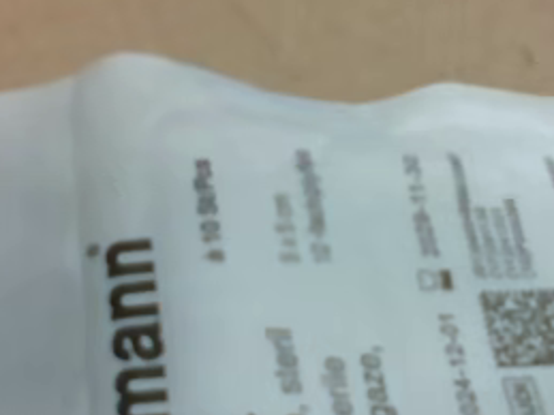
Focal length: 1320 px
Question: Pixel (204, 358) is less than 15 centimetres from camera, true?
Answer: Yes

Question: What is the depth value of pixel (364, 390), in centimeters? A rough figure will do. Write numbers in words.
Answer: Eleven centimetres

Question: Can you measure pixel (388, 180) to pixel (210, 142), in centimeters? A rough figure will do. Write numbers in words.
Answer: Two centimetres

Question: Report the depth value at pixel (95, 283). Measure in centimeters. A rough figure will do. Write numbers in words.
Answer: Twelve centimetres

Question: What's the z-distance of pixel (210, 142) from the camera, in centimeters? A rough figure will do. Write numbers in words.
Answer: Thirteen centimetres

Question: Give an estimate of the distance between pixel (520, 5) and pixel (95, 283). Measure in centimeters. A rough figure will do. Write numbers in words.
Answer: Eleven centimetres

Question: If you measured straight from pixel (364, 390) to pixel (52, 287) with a ruler, what would you get, in centimeters? A rough figure will do. Write numbers in words.
Answer: Three centimetres

